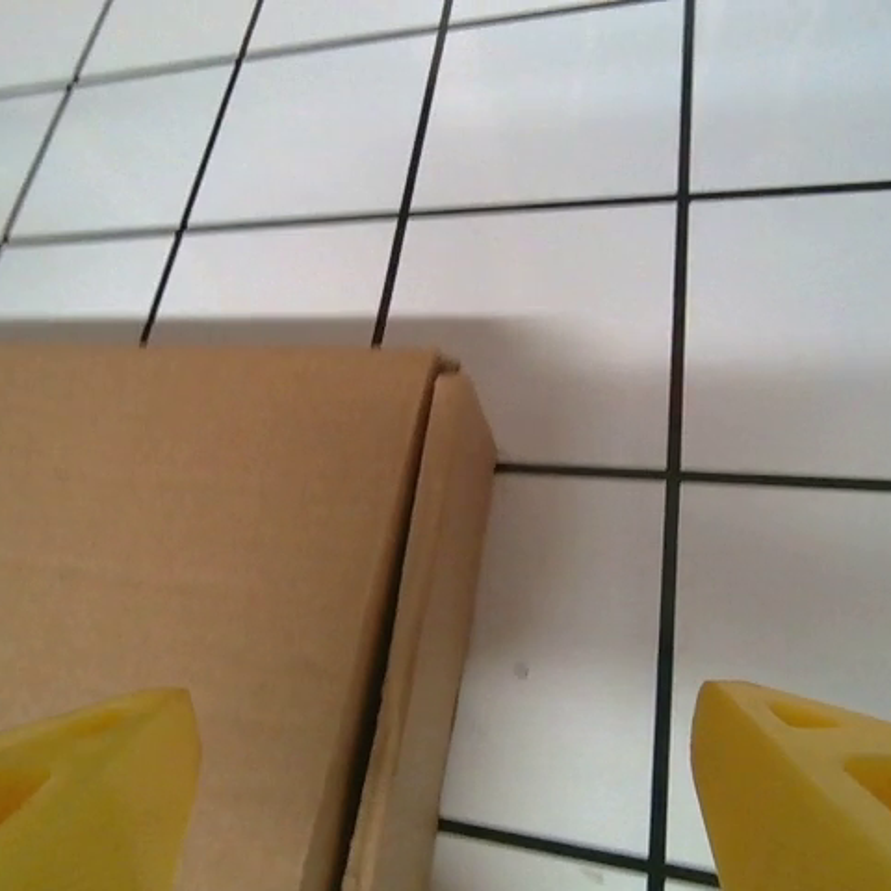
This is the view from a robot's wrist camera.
lateral offset of the cardboard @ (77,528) from the gripper fingers? Approximately 9.3cm to the left.
What distance is the cardboard from the camera at? The cardboard sits about 18.9cm away.
